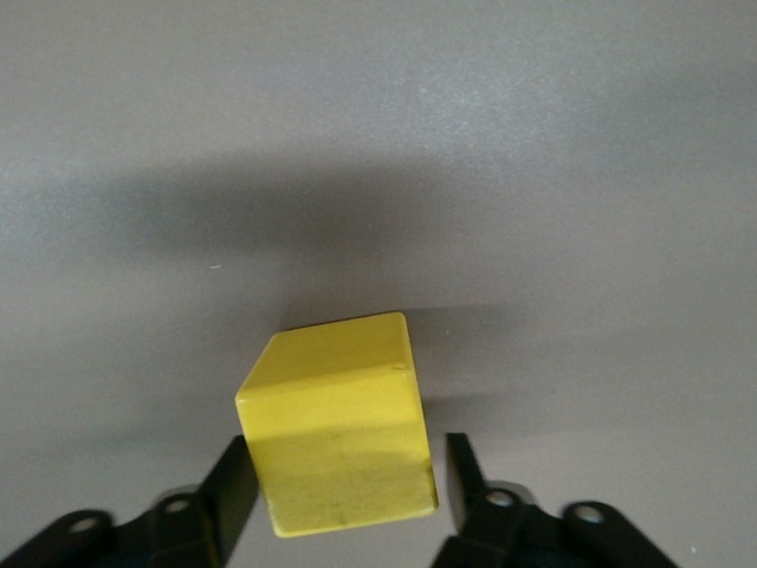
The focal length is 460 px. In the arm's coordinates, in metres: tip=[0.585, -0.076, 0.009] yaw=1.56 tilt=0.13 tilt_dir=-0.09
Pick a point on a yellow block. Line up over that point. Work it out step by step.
Yellow block: pixel (329, 408)
Where the gripper would land: (351, 452)
Offset right in the image ≈ -0.003 m
Offset up in the image ≈ 0.037 m
Image right, in the arm's axes = (cos(yaw), sin(yaw)) = (cos(1.56), sin(1.56)) = (0.011, 1.000)
Image up, in the arm's axes = (-sin(yaw), cos(yaw)) = (-1.000, 0.011)
Move = offset right × image right + offset up × image up = -0.003 × (0.011, 1.000) + 0.037 × (-1.000, 0.011) = (-0.037, -0.003) m
Target = tip + move = (0.585, -0.076) + (-0.037, -0.003) = (0.548, -0.079) m
Distance to move = √((-0.037)² + (-0.003)²) = 0.037 m
Already lined up (within 0.02 m)? 0.037 ≥ 0.02, so no
